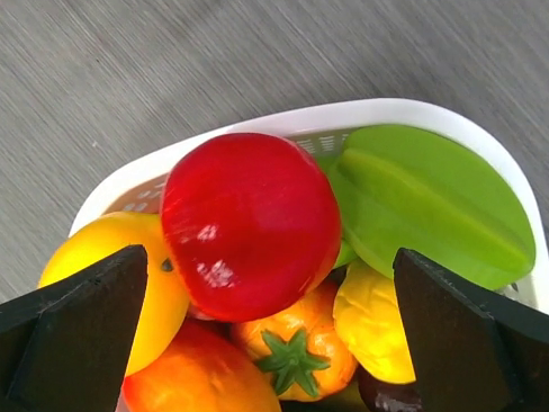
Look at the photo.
what depth is the spot at pixel (513, 63) at
[inches] Number only. 10.4
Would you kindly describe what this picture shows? A gripper is positioned over a white basket of colourful artificial-looking fruits and vegetables on a grey, streaked surface.
Which one's further back, the spot at pixel (547, 226) or the yellow fruit at pixel (162, 312)? spot at pixel (547, 226)
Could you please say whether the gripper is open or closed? It is open.
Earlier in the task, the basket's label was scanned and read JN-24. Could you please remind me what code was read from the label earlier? The code was JN-24.
Looking at this photo, what's the depth of the spot at pixel (520, 251)? [inches] Number only. 7.2
How far does the camera sit from the spot at pixel (48, 167)? [inches] Number only. 12.6
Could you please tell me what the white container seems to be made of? It seems to be plastic.
